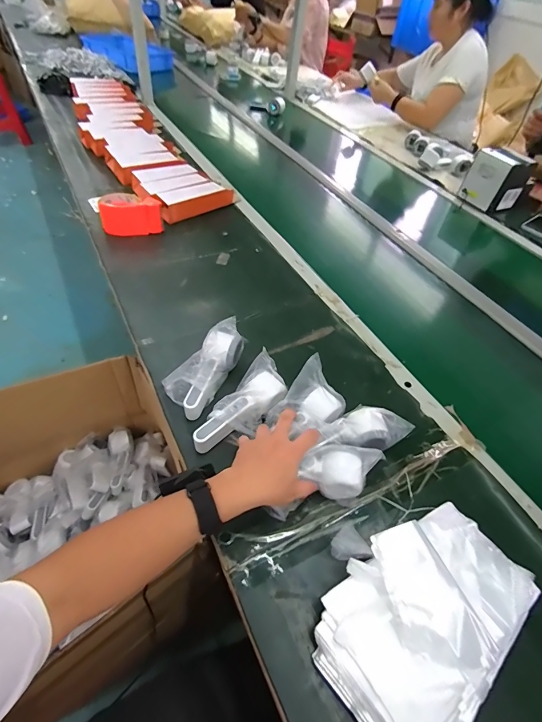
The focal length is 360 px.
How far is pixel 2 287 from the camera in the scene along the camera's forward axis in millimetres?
1772

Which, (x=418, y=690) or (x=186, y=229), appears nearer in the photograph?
(x=418, y=690)

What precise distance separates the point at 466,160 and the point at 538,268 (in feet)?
1.798

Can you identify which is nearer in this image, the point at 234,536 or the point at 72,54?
the point at 234,536

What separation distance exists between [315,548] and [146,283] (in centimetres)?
61.9

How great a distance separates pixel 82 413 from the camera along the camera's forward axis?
0.833m

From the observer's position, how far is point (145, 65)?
55.56 inches

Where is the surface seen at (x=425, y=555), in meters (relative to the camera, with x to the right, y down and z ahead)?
(0.169, 0.214, 0.397)

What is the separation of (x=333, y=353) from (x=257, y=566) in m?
0.395

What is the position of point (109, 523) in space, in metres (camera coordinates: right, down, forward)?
(-0.168, 0.170, 0.369)

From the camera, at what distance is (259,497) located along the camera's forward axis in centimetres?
41.8

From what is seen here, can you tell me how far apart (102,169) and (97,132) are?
0.473ft

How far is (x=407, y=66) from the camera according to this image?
1752 millimetres

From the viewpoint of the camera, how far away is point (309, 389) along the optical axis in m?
0.566

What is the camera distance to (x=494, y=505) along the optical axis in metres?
0.519

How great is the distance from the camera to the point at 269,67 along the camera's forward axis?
2051mm

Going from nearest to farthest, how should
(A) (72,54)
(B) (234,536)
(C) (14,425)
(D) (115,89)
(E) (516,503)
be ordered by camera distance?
(B) (234,536), (E) (516,503), (C) (14,425), (D) (115,89), (A) (72,54)

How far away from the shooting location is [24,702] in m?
0.449

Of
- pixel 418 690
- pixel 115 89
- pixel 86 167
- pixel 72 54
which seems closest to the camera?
pixel 418 690

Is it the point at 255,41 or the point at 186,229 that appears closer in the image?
the point at 186,229

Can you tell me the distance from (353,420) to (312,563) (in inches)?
7.95

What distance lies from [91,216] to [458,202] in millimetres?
1106

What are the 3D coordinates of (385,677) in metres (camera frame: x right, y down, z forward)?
(0.114, 0.317, 0.359)
